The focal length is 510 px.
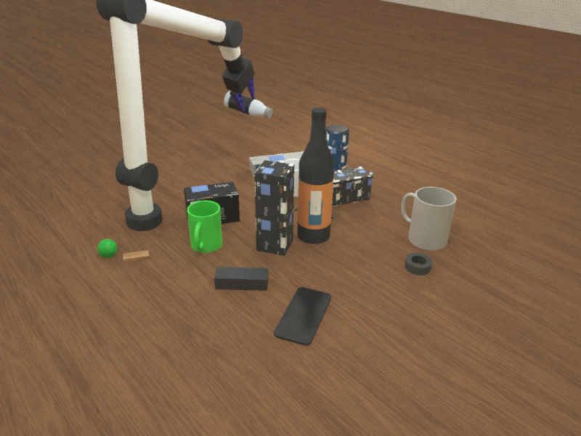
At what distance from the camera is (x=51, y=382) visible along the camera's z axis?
814mm

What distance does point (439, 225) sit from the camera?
1109mm

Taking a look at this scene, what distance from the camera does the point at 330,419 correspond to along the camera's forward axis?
0.76 m

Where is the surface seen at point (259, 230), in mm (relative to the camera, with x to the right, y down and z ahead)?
(-66, 27, 1100)

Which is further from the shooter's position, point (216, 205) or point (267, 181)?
point (216, 205)

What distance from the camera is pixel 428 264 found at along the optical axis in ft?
3.49

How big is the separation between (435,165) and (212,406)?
3.355 ft

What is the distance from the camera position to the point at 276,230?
108.8 cm

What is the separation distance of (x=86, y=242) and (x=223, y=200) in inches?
12.54

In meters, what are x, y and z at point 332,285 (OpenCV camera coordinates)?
(0.086, 0.136, 1.032)

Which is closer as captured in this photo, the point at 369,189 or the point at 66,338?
the point at 66,338

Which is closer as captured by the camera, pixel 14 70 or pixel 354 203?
pixel 354 203

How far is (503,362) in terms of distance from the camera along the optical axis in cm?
86.2

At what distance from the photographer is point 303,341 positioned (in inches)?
34.90

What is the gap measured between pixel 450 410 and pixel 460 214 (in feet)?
2.00

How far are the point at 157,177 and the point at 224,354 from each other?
1.582 ft

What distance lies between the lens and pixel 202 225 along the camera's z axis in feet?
3.56
